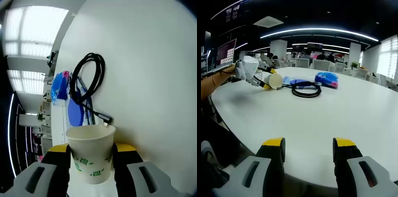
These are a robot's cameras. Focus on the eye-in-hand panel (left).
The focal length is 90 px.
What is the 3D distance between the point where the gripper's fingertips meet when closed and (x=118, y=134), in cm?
4.0

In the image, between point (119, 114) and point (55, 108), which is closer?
point (119, 114)

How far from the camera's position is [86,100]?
194mm

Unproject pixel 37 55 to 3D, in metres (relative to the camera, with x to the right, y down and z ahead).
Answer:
(-1.860, -1.393, 1.943)

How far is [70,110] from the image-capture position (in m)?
0.249

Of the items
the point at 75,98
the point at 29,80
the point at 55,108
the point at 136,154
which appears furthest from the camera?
the point at 29,80

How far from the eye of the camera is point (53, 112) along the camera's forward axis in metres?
0.700

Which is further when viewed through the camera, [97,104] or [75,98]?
[75,98]

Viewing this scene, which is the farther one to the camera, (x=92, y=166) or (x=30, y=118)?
(x=30, y=118)

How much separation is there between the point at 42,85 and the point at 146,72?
4.237 meters

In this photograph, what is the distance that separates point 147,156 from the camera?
78 mm

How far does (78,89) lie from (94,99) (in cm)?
7.5

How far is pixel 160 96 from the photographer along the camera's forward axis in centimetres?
8.1

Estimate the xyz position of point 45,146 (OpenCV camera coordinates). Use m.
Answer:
(-1.107, 0.997, 1.366)

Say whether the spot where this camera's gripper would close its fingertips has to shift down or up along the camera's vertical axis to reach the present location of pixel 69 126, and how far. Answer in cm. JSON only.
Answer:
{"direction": "down", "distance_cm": 2.5}

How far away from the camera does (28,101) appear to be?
13.729 feet

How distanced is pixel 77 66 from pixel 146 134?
0.246 meters

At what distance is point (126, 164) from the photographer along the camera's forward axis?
0.056 metres

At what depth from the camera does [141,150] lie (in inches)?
3.40

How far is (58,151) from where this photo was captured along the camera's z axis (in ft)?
0.242

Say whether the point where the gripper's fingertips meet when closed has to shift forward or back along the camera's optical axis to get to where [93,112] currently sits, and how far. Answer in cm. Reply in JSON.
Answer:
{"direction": "forward", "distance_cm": 4.0}

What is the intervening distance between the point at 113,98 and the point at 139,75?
2.22 inches

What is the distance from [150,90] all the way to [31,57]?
3.156 metres

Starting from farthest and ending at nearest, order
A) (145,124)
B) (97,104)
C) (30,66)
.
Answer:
(30,66) → (97,104) → (145,124)

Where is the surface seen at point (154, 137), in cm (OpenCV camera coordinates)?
(6.6, 4.4, 7.8)

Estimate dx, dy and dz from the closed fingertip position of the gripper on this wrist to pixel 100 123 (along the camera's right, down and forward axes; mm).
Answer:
(12, -11, 40)

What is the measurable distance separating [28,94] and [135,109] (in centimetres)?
526.7
